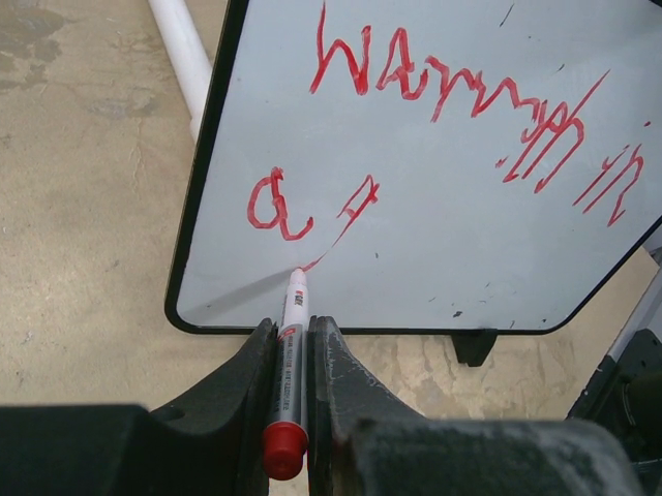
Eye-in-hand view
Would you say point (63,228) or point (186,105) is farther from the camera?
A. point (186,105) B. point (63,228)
A
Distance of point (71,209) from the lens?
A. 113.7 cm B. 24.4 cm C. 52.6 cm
B
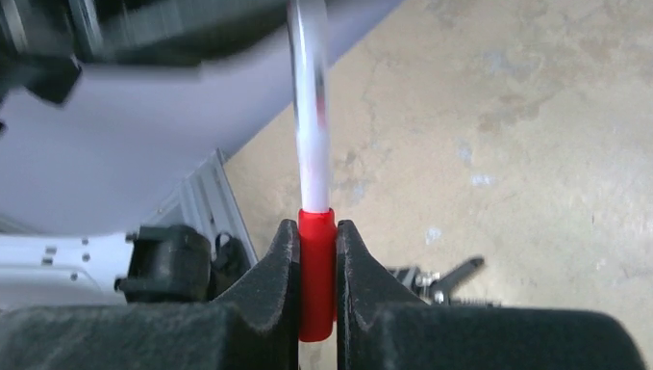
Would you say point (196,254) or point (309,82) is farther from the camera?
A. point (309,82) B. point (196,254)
B
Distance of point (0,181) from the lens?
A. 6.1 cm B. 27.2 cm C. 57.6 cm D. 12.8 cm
C
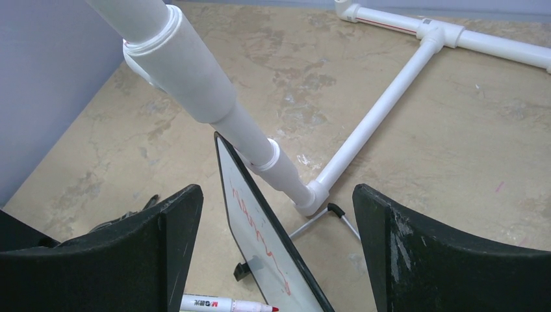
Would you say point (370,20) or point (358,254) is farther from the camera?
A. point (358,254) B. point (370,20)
B
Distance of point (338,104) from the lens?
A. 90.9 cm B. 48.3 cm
B
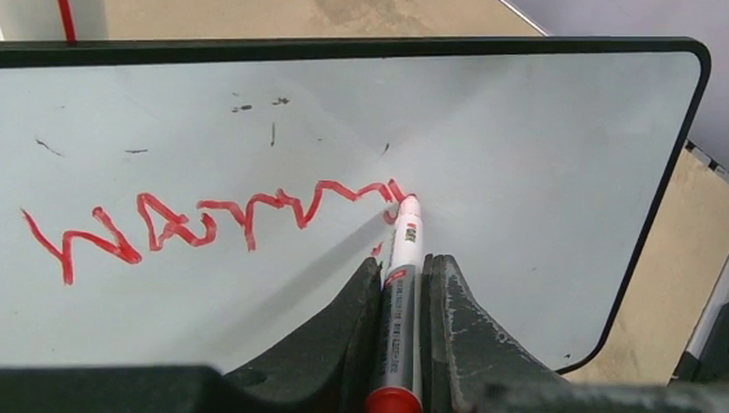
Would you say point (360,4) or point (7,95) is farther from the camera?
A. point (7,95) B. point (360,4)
B
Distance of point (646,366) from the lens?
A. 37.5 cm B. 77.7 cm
A
